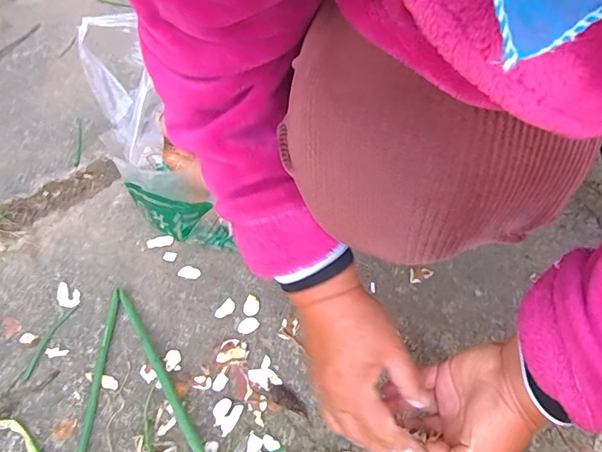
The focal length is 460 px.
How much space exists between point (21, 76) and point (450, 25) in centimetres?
84.6

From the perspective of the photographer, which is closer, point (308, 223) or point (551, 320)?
point (551, 320)

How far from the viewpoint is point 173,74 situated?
31.5cm

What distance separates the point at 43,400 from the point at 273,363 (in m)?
0.254

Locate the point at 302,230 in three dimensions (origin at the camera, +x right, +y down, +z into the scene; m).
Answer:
(0.001, 0.004, 0.337)

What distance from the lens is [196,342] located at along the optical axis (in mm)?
521

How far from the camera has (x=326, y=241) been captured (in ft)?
1.116

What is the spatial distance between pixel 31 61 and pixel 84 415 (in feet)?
1.994

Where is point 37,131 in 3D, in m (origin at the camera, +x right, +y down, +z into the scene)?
(-0.401, -0.144, 0.704)

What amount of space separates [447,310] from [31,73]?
0.749m

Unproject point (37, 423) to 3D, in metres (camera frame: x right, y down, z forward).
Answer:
(-0.281, 0.210, 0.491)

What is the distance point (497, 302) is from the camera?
0.519 m

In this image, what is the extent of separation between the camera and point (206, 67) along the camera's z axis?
29.5cm

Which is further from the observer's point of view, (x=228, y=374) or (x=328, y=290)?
(x=228, y=374)

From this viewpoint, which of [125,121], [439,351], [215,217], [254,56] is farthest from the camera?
[125,121]

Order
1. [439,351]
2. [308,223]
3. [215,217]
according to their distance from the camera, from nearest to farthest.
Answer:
1. [308,223]
2. [439,351]
3. [215,217]

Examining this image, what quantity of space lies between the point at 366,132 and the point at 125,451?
43.4 centimetres

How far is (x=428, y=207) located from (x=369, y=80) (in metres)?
0.061

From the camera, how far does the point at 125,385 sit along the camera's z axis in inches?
19.76

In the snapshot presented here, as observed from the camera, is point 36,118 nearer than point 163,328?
No

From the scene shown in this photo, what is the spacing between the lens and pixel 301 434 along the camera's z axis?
1.525ft

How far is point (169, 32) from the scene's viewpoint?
0.930 feet

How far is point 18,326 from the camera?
1.789 feet
